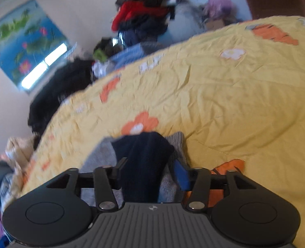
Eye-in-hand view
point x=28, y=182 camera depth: 50.1 centimetres
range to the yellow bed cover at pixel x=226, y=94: 23.4 centimetres
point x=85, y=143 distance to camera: 40.5 centimetres
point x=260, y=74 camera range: 21.4 centimetres
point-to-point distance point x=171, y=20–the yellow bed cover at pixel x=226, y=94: 158.9 centimetres
